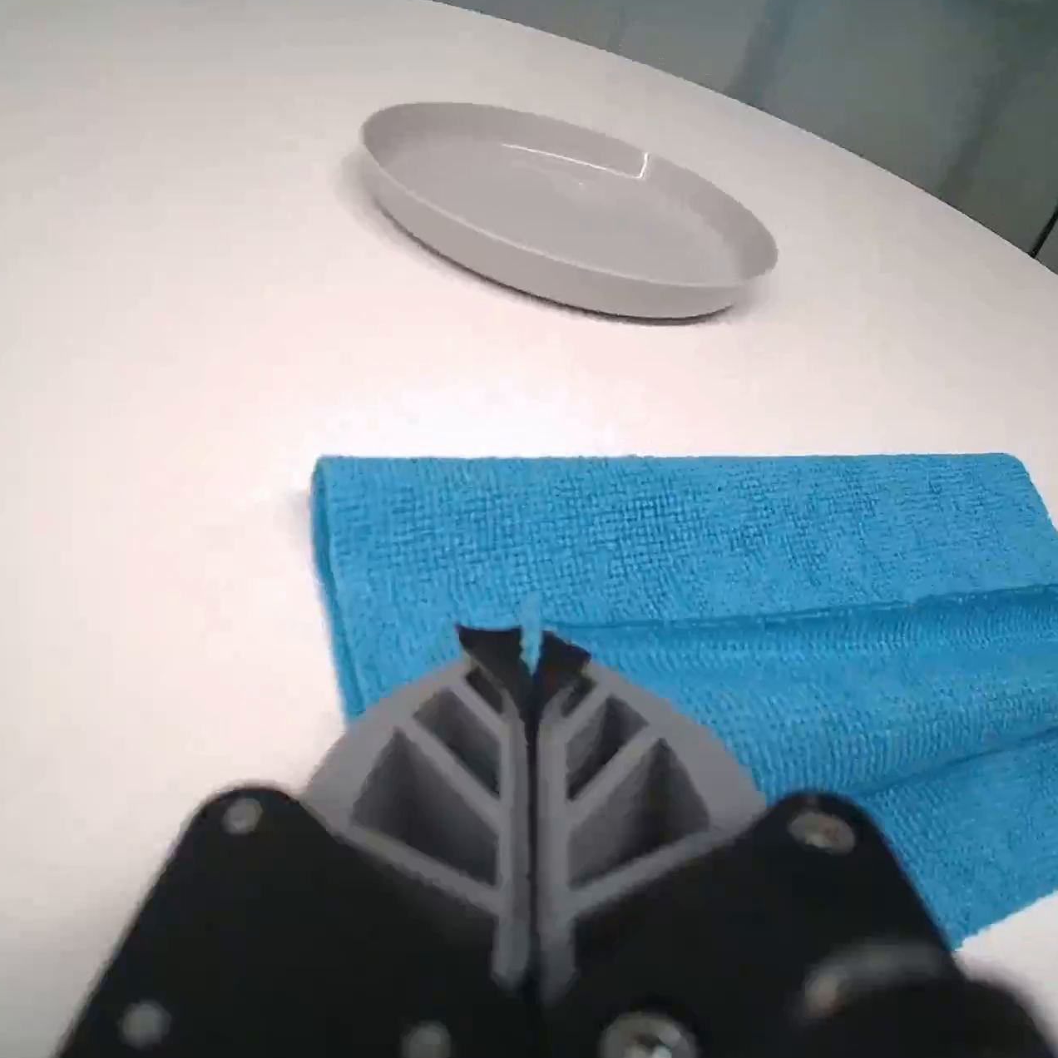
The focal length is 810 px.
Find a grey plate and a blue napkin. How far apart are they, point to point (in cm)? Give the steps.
Grey plate: pixel (550, 207), depth ≈ 36.5 cm
Blue napkin: pixel (890, 630), depth ≈ 18.4 cm
Difference in the image plane ≈ 16.8 cm
Depth difference = 36.5 - 18.4 = 18.1 cm
Straight-line distance = √(difference in the image plane² + depth difference²) = √(16.8² + 18.1²) = 24.7 cm
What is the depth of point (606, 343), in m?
0.278
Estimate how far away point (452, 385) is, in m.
0.231
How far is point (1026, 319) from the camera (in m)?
0.461
